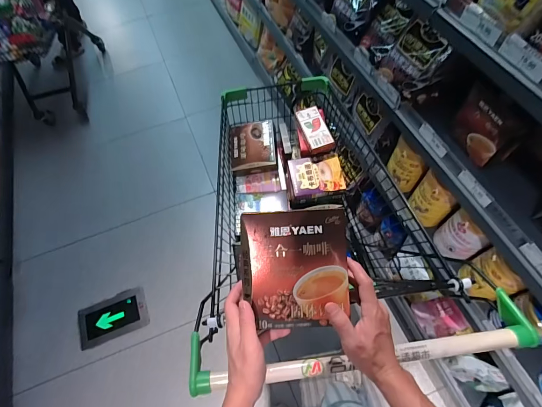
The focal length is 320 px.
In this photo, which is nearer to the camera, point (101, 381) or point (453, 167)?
point (453, 167)

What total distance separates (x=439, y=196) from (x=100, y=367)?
1.51m

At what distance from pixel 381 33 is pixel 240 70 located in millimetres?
1395

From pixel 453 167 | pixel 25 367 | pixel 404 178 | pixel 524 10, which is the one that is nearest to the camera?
pixel 524 10

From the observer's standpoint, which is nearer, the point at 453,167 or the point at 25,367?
the point at 453,167

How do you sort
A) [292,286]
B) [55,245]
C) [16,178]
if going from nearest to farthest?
[292,286], [55,245], [16,178]

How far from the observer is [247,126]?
3.673ft

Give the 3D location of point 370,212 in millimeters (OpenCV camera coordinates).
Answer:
(421, 39, 1392)

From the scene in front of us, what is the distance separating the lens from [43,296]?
4.998 ft

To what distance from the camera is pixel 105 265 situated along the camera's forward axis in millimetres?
1595

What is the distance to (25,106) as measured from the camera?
2222 mm

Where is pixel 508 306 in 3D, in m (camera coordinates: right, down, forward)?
(0.382, 0.166, 0.537)

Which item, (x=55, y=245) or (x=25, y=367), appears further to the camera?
(x=55, y=245)

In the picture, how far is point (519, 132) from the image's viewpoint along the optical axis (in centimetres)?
78.5

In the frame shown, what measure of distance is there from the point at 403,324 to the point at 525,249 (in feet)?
2.27

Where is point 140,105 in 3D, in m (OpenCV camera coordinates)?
(-0.907, -0.683, 2.174)

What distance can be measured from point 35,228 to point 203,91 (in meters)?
1.32

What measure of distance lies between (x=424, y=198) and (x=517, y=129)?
0.33 meters

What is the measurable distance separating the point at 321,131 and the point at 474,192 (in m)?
0.46

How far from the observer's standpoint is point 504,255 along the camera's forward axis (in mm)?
814

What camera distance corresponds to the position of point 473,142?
87.4 centimetres

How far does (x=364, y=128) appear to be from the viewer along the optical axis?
1.24 meters

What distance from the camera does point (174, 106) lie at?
6.971ft
